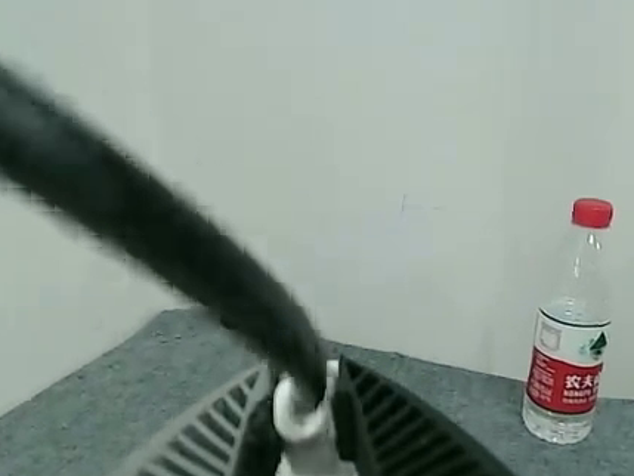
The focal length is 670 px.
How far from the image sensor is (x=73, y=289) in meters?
0.732

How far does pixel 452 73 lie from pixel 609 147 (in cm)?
16.3

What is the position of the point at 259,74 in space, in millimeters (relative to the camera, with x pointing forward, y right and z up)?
(730, -62, 176)

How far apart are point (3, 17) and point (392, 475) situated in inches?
24.83

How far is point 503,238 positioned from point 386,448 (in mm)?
612

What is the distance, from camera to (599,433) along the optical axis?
60.7cm

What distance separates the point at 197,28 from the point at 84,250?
269 mm

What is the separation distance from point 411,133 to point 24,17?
0.376 m

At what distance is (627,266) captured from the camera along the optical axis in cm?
64.1

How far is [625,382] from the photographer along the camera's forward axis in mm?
676

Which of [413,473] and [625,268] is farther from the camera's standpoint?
[625,268]

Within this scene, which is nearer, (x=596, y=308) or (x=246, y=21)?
(x=596, y=308)

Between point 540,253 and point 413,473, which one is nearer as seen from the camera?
point 413,473

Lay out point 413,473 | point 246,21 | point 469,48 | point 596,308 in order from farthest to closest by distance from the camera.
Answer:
point 246,21, point 469,48, point 596,308, point 413,473

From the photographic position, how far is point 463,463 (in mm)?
90

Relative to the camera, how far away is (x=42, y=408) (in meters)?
0.666

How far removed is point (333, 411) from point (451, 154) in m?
0.583

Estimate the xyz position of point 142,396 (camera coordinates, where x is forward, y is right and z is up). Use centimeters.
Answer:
(67.9, -17.5, -16.0)

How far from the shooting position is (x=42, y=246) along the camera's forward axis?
0.686 metres

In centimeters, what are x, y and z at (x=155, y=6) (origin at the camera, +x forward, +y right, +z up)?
(75.0, -17.4, 25.1)

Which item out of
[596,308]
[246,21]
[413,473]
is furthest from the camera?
[246,21]

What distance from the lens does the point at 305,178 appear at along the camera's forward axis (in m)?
0.751

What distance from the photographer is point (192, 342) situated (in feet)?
2.590
